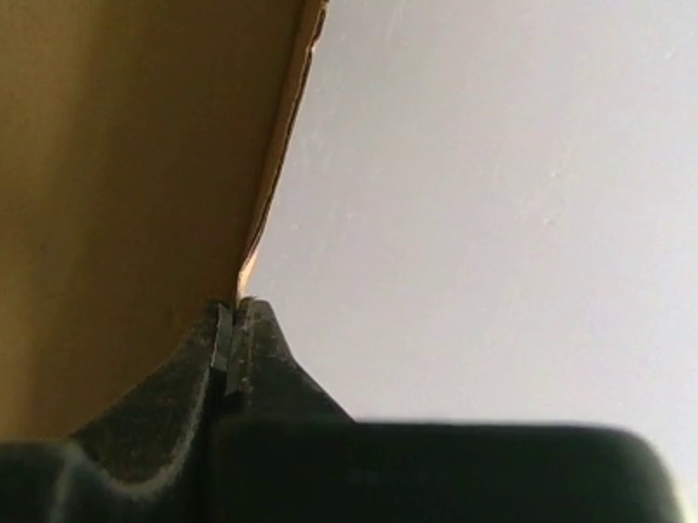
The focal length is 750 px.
From the camera's viewpoint, the farther of point [25, 329] and point [581, 373] is point [581, 373].
Measured from the camera, point [137, 129] is 14.6 centimeters away.
Point [187, 206] sits 14.8 centimeters from the camera.
